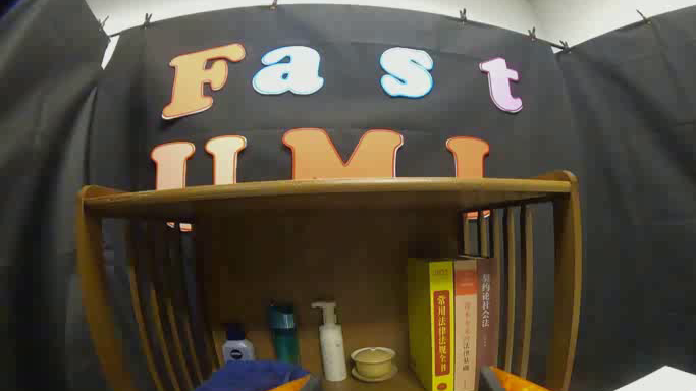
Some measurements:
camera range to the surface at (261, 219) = 68.3cm.
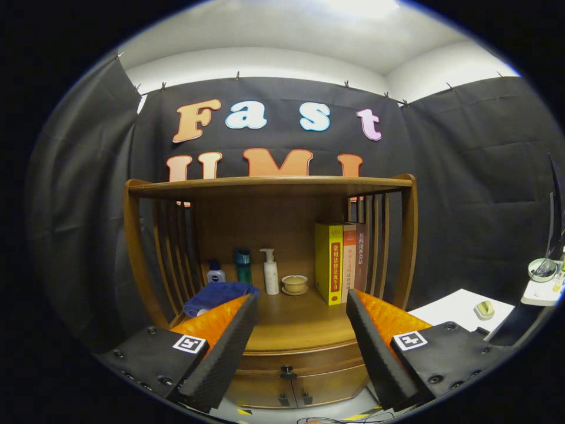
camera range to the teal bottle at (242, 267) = 62.3cm.
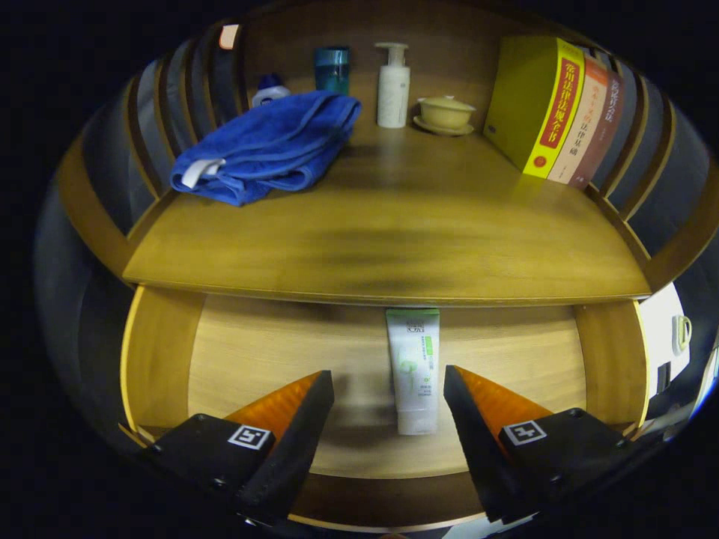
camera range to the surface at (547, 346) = 18.4cm.
